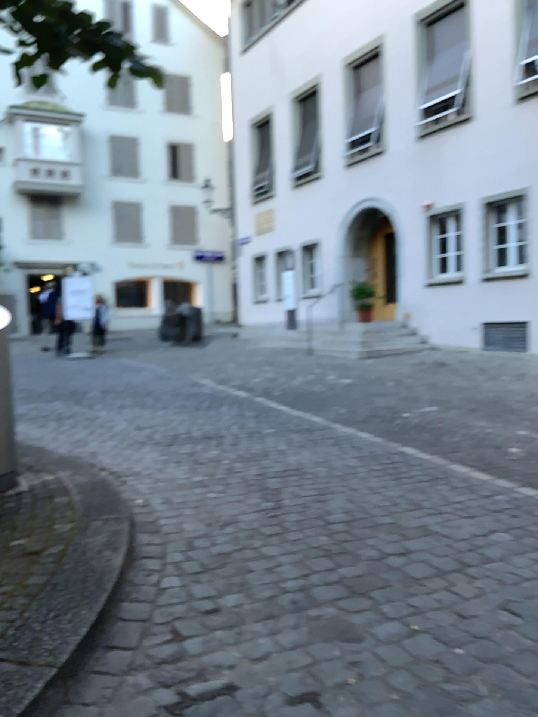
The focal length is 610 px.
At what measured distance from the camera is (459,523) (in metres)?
3.64

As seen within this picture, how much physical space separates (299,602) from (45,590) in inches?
40.8

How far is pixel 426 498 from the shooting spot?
161 inches

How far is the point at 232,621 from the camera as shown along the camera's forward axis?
240cm

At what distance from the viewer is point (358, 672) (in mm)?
2098

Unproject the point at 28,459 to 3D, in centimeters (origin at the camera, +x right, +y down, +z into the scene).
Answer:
(-167, 76, 425)

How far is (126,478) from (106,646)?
2000mm

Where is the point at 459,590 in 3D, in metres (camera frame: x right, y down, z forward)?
(0.86, 1.08, 2.74)

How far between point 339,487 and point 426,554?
1178mm

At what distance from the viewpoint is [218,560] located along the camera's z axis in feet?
9.72

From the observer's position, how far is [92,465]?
428 cm

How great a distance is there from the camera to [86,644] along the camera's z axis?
6.98ft

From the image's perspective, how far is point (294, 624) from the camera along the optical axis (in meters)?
2.40

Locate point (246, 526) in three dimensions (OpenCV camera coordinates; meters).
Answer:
(-0.12, 0.99, 3.44)

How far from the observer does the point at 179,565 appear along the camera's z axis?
2859 millimetres
